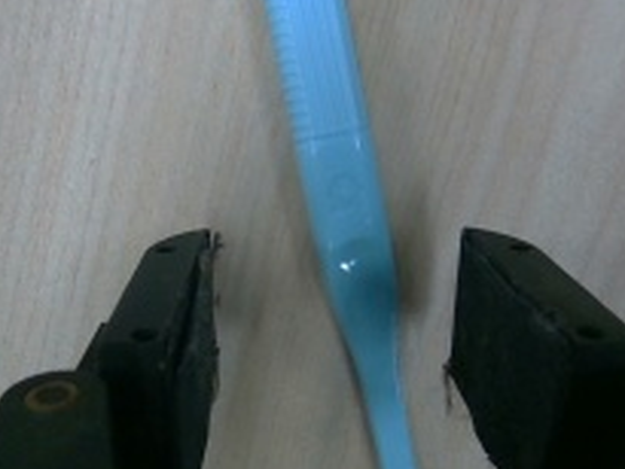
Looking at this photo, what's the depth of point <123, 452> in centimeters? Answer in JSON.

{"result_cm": 6.9}

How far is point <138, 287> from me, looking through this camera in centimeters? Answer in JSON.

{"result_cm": 7.9}

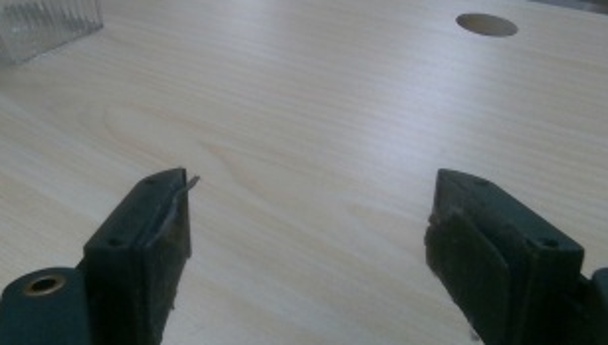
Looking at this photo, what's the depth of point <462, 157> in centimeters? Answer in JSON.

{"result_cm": 23.5}

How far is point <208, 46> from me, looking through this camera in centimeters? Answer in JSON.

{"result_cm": 31.5}

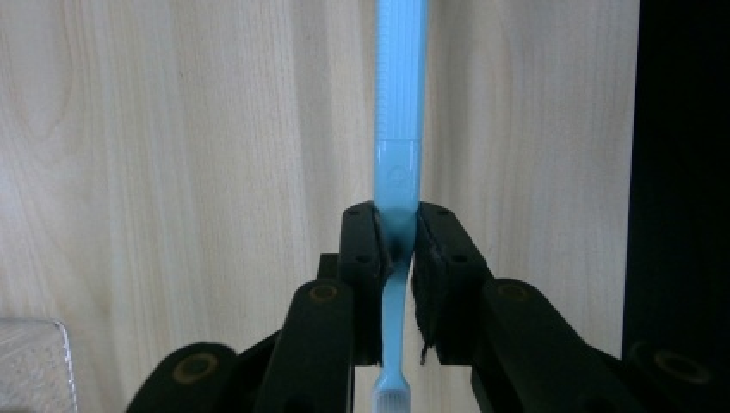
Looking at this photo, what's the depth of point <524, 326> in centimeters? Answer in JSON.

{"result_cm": 5.9}

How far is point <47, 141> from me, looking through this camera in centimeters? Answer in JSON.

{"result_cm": 17.1}

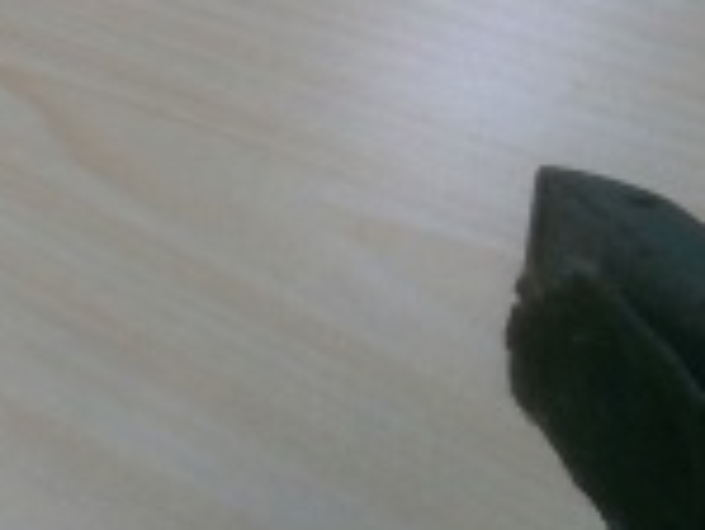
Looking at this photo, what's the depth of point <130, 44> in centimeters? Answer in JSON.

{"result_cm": 22.6}

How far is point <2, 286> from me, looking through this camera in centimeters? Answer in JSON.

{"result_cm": 17.4}

